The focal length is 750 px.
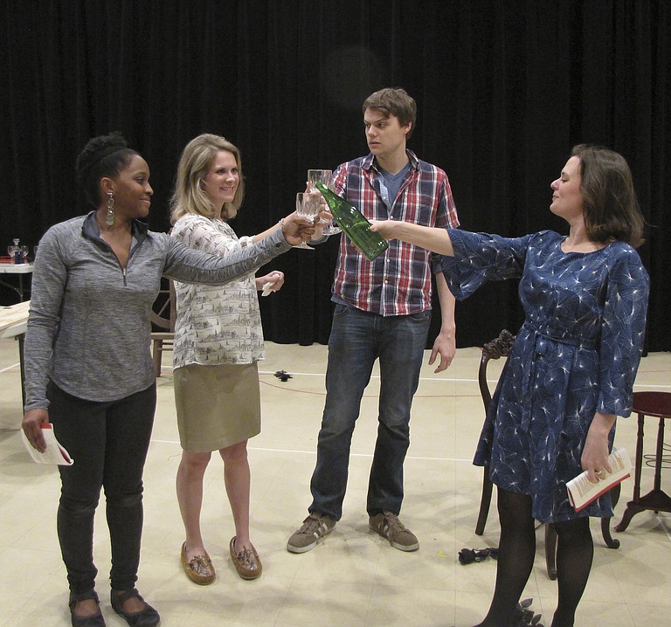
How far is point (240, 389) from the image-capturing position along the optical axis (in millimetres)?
2631

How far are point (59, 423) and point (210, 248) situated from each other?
70 cm

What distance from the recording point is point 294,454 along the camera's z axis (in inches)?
157

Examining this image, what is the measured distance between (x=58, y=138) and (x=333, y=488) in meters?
5.25

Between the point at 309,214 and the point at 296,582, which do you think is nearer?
the point at 309,214

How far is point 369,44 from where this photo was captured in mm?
6301

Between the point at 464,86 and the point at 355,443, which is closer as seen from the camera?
the point at 355,443

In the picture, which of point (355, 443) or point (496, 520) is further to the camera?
point (355, 443)

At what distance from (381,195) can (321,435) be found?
96 cm

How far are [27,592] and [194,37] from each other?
521 centimetres

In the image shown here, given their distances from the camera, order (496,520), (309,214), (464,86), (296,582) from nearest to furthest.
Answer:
(309,214), (296,582), (496,520), (464,86)

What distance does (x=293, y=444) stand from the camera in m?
4.15

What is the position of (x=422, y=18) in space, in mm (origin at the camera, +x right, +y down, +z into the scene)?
(718, -2436, 6195)

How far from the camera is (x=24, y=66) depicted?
6953 mm

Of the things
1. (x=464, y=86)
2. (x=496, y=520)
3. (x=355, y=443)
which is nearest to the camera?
(x=496, y=520)

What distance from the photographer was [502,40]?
20.0 feet

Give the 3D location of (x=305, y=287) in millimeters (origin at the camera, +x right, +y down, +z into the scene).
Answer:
(-267, -228, 6633)

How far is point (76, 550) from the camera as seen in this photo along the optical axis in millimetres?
2326

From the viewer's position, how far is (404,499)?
11.2 ft

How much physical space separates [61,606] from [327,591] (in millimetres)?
910

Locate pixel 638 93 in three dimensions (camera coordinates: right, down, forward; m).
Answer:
(2.45, -1.79, 6.08)

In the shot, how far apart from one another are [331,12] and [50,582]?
5.13m

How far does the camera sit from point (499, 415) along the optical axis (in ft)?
7.25
